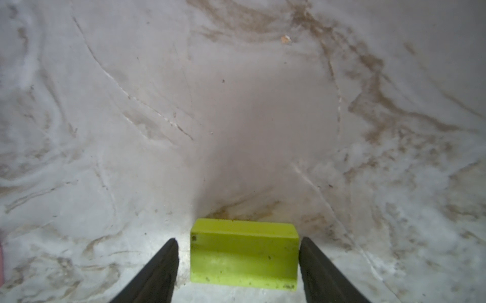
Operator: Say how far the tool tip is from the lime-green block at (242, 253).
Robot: Around 0.5 cm.
